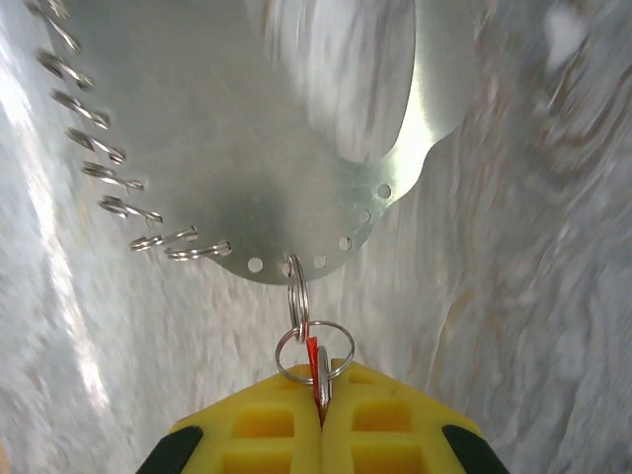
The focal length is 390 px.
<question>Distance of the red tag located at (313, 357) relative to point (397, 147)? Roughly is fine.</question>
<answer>9 cm</answer>
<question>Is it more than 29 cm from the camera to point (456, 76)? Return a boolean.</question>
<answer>false</answer>
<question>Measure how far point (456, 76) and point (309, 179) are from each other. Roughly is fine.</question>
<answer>7 cm</answer>
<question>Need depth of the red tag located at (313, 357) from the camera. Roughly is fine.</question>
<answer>9 cm</answer>
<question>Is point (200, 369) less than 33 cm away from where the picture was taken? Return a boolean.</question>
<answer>true</answer>
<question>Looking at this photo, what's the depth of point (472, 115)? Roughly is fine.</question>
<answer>14 cm</answer>
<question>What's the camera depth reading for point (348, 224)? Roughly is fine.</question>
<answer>14 cm</answer>
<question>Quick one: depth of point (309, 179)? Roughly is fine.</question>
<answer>13 cm</answer>
